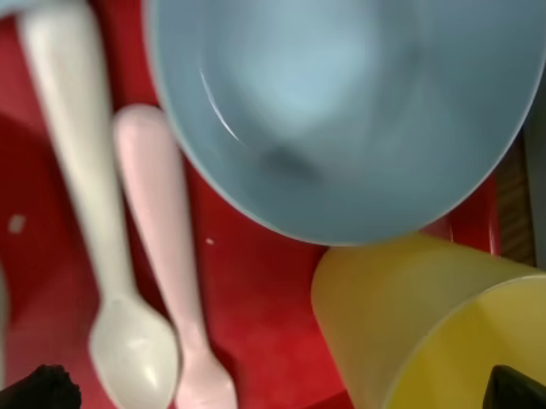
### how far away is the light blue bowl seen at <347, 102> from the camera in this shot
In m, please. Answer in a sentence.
The depth of the light blue bowl seen at <347, 102> is 0.165 m.

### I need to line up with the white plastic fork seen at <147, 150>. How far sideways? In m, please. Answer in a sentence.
Seen from the wrist camera, the white plastic fork seen at <147, 150> is offset from the fingertips by 0.046 m to the left.

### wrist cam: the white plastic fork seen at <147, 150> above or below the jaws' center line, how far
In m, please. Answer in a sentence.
Seen from the wrist camera, the white plastic fork seen at <147, 150> sits off the gripper axis vertically, at 0.034 m up.

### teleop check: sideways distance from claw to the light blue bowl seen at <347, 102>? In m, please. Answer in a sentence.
The left/right gap between the gripper fingers and the light blue bowl seen at <347, 102> measures 0.026 m to the right.

